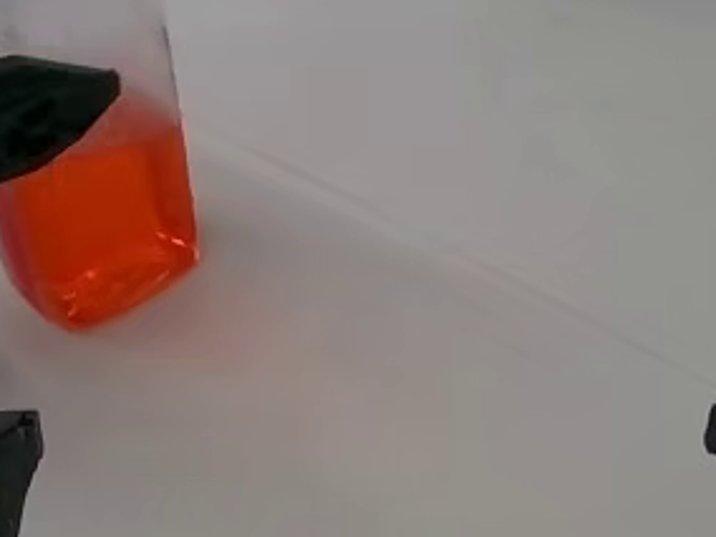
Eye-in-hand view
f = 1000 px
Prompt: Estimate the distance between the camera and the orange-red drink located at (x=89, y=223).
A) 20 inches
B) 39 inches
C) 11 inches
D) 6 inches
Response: C) 11 inches

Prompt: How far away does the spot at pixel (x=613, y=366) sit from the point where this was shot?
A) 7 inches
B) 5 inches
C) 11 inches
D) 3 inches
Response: C) 11 inches

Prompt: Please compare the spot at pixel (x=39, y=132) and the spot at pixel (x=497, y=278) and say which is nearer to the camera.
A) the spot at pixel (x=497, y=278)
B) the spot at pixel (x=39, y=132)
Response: B) the spot at pixel (x=39, y=132)

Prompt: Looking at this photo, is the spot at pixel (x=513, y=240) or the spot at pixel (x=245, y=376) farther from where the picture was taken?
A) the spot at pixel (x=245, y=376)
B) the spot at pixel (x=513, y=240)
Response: B) the spot at pixel (x=513, y=240)

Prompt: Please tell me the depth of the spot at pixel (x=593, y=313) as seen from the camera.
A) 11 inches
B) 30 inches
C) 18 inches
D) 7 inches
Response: A) 11 inches

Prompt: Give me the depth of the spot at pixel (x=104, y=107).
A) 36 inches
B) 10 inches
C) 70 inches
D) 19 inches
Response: B) 10 inches

